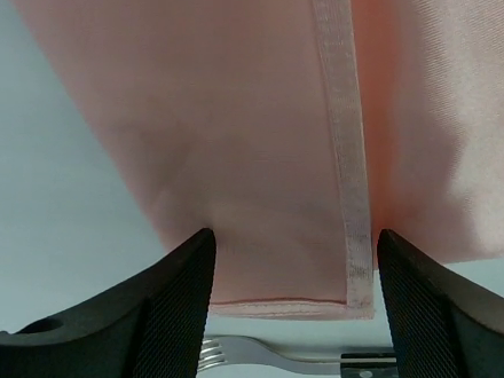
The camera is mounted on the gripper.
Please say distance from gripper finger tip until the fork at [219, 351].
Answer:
0.107 m
